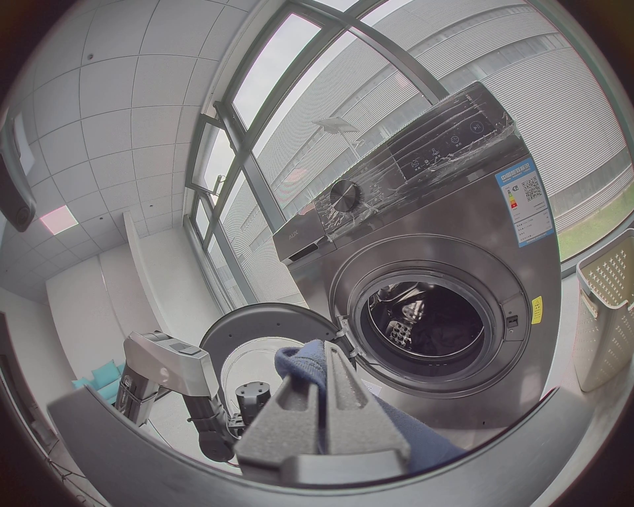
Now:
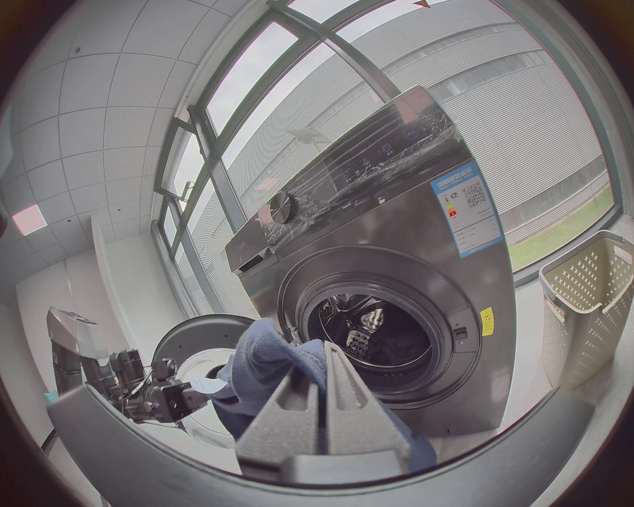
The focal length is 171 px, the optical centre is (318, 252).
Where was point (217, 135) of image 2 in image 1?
[246, 128]
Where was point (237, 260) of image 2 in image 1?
[287, 249]
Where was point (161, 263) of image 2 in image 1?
[195, 254]
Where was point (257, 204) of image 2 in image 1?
[289, 195]
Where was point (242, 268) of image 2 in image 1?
[292, 257]
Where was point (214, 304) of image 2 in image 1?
[246, 291]
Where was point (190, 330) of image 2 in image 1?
[240, 319]
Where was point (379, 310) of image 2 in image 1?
[420, 301]
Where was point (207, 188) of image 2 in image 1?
[238, 181]
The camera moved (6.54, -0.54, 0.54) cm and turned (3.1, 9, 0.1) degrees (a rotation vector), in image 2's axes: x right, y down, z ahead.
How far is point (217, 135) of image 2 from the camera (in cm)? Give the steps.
Same point in image 1: (246, 128)
Lens distortion: too large to triangulate
Estimated depth ≈ 143.7 cm
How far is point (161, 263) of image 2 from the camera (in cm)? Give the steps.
Same point in image 1: (195, 254)
Lens distortion: too large to triangulate
Estimated depth ≈ 290.3 cm
